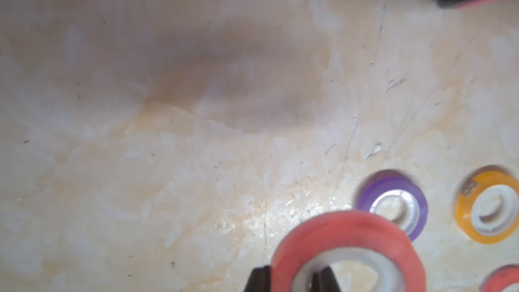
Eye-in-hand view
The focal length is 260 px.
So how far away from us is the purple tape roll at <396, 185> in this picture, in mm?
Around 188mm.
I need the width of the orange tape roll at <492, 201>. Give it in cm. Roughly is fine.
About 5cm, judging by the image.
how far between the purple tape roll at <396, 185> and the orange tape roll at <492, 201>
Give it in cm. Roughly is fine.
Straight line: 8cm.
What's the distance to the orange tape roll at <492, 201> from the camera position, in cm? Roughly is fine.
Estimated at 20cm.
